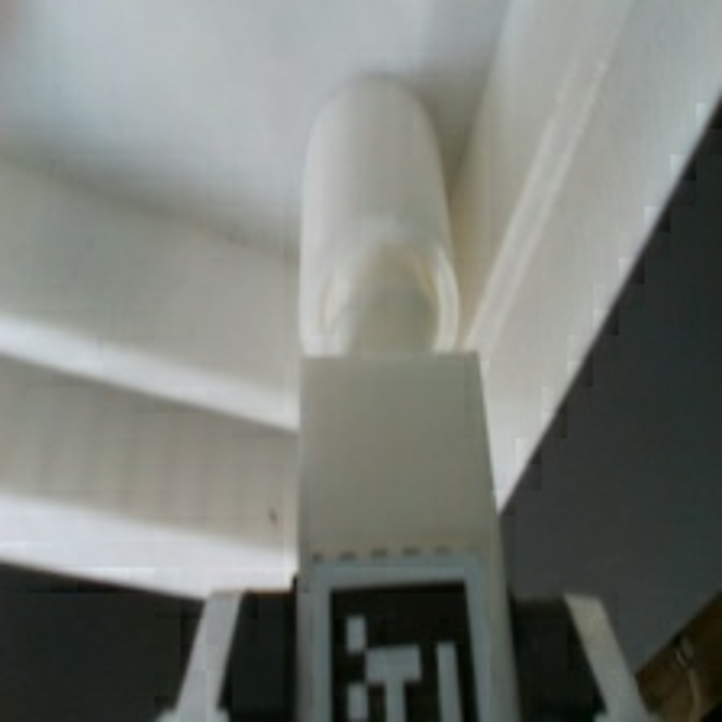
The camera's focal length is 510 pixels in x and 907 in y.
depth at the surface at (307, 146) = 11.8 cm
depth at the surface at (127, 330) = 11.5 cm
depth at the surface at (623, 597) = 23.2 cm
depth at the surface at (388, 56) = 10.9 cm
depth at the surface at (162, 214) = 12.6 cm
